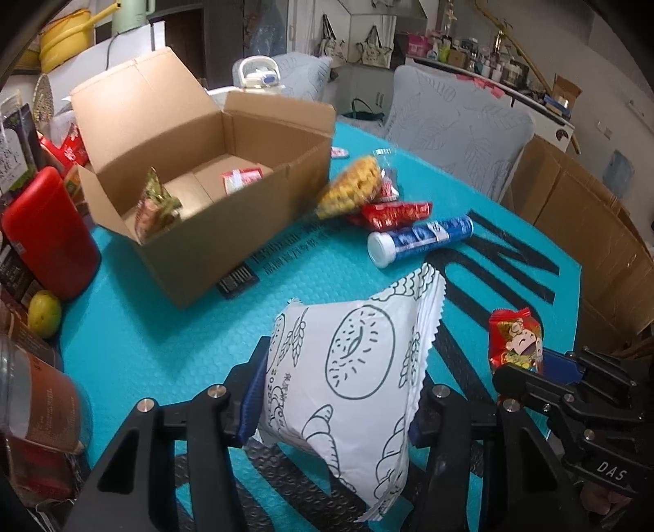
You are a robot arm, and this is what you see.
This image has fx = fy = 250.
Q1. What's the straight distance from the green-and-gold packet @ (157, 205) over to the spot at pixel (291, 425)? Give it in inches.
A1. My estimate is 9.3 inches.

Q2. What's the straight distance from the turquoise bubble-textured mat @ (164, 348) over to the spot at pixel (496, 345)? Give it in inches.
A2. My estimate is 9.7 inches.

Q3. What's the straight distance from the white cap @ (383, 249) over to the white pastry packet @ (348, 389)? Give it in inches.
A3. My estimate is 7.0 inches.

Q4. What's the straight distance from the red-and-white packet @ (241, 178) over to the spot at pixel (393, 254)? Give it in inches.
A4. My estimate is 9.2 inches.

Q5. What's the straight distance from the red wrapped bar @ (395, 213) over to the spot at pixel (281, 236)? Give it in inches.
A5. My estimate is 4.9 inches.

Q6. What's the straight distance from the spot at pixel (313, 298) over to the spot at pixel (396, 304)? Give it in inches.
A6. My estimate is 6.0 inches.

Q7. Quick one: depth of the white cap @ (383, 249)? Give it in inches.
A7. Estimated at 9.0 inches.

